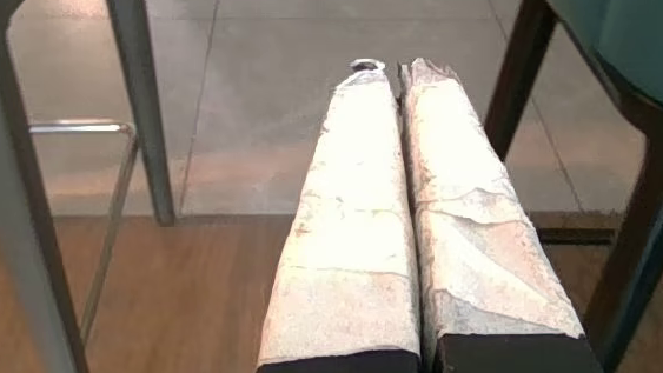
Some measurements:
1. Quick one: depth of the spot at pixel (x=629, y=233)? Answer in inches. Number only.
20.9
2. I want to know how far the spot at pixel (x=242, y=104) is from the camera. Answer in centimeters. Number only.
139.9
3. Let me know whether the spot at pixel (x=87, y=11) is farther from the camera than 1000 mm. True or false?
True
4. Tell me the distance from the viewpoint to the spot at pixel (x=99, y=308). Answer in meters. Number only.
1.035
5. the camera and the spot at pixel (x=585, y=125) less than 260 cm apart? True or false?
True
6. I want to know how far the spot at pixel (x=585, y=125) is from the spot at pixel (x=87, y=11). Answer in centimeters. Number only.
106.3
